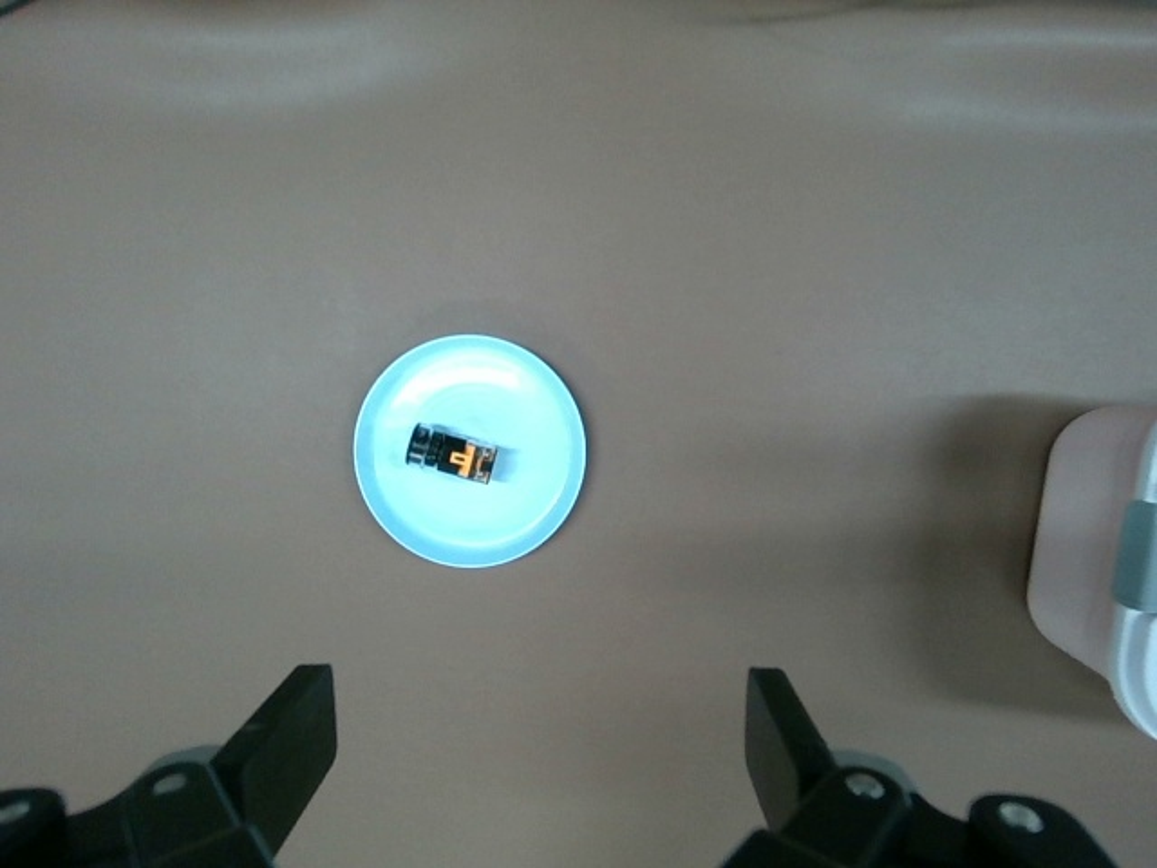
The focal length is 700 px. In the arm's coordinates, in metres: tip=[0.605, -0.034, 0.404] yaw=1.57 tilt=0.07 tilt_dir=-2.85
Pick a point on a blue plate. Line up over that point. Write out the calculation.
Blue plate: pixel (476, 387)
Where the gripper would land: (583, 506)
Offset right in the image ≈ -0.084 m
Offset up in the image ≈ 0.098 m
Image right, in the arm's axes = (cos(yaw), sin(yaw)) = (cos(1.57), sin(1.57)) = (0.001, 1.000)
Image up, in the arm's axes = (-sin(yaw), cos(yaw)) = (-1.000, 0.001)
Move = offset right * image right + offset up * image up = -0.084 * (0.001, 1.000) + 0.098 * (-1.000, 0.001) = (-0.098, -0.084) m
New position = tip + move = (0.605, -0.034) + (-0.098, -0.084) = (0.507, -0.118) m
Length of the move = sqrt((-0.098)^2 + (-0.084)^2) = 0.129 m
Lined up before the move (within 0.02 m)? 0.129 >= 0.02, so no
